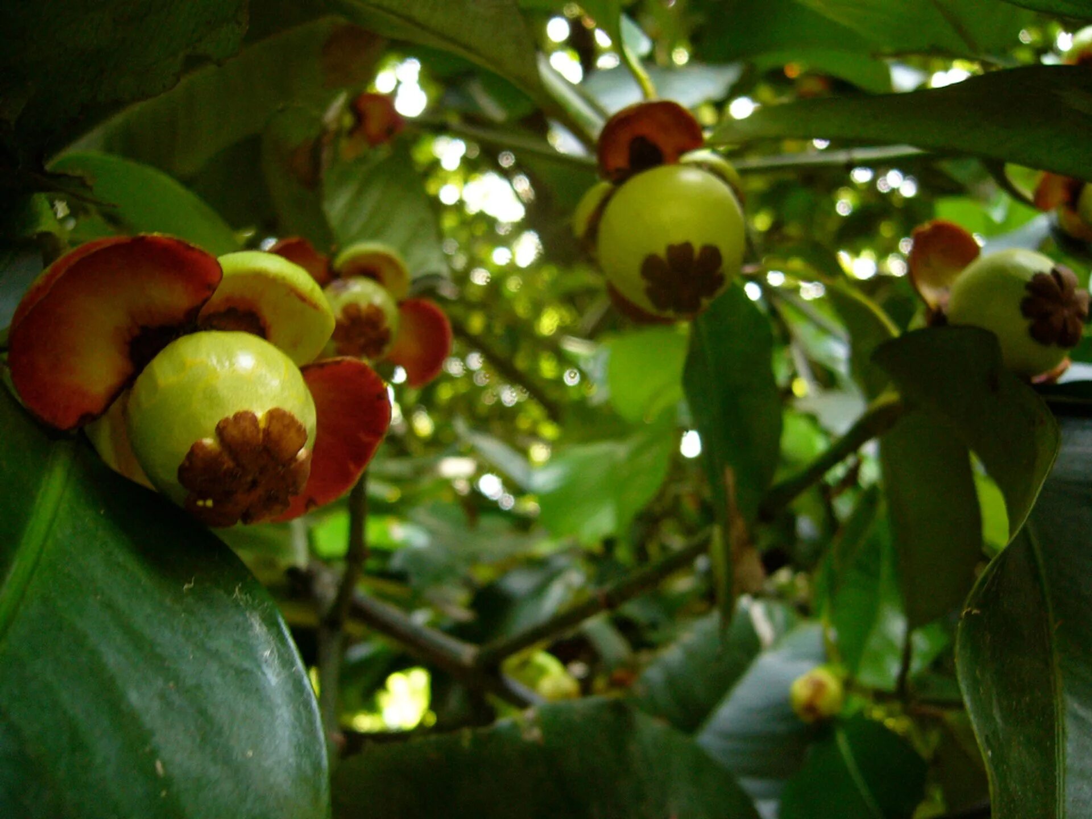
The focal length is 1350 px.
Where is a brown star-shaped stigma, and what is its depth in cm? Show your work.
Location: (247, 468)
Edges: (186, 505), (306, 431)
Size in the image = √((306 - 186)² + (505 - 431)²) = 141 px
Actual size ≈ 2.0 cm
Distance = focal length × actual size / size in the image = 1350 × 2.0 / 141 = 19.1 cm
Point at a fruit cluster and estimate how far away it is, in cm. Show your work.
Location: (198, 376)
Edges: (24, 297), (371, 451)
Size in the image = √((371 - 24)² + (451 - 297)²) = 380 px
Actual size ≈ 5.5 cm
Distance = focal length × actual size / size in the image = 1350 × 5.5 / 380 = 19.5 cm
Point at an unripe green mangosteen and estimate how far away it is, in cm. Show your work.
Location: (224, 427)
Edges: (172, 342), (276, 515)
Size in the image = √((276 - 172)² + (515 - 342)²) = 202 px
Actual size ≈ 2.9 cm
Distance = focal length × actual size / size in the image = 1350 × 2.9 / 202 = 19.4 cm
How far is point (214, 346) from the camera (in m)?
0.195
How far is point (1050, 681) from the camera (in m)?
0.204
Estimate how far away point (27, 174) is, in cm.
20.8
